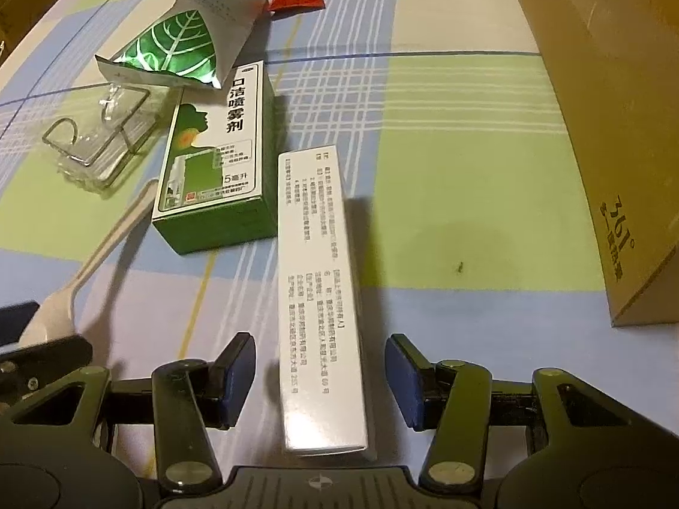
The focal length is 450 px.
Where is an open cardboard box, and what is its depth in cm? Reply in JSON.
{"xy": [645, 110], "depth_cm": 11.9}
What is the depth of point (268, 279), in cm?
20.7
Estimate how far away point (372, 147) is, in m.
0.24
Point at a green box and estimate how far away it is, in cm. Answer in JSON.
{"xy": [216, 163], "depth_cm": 21.2}
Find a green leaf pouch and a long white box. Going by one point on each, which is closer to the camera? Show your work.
Green leaf pouch: pixel (179, 43), depth ≈ 24.5 cm
Long white box: pixel (317, 295), depth ≈ 15.3 cm
Depths: 15.3 < 24.5
Closer: long white box
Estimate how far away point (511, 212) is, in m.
0.20
